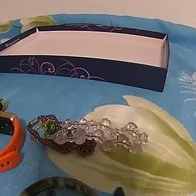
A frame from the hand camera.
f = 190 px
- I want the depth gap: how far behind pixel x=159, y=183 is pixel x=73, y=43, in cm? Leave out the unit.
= 26.1
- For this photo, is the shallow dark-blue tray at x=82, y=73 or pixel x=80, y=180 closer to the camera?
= pixel x=80, y=180
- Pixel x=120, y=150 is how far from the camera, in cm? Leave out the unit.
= 15.1
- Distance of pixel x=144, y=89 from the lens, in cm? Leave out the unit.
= 23.3
